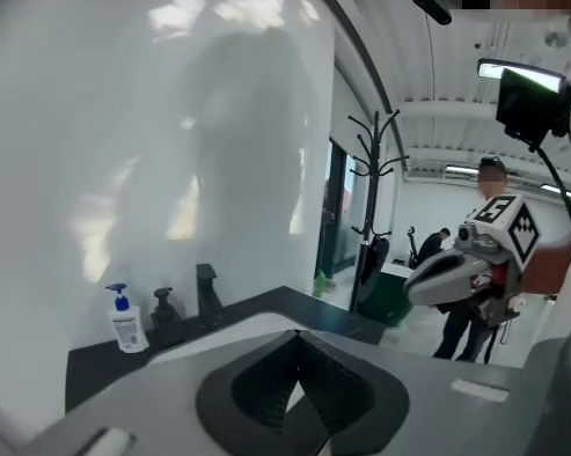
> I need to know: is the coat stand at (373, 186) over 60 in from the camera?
no
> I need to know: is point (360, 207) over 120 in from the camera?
no
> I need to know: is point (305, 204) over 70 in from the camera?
no
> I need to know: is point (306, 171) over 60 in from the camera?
no
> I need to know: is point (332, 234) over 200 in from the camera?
no
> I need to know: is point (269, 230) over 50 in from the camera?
no
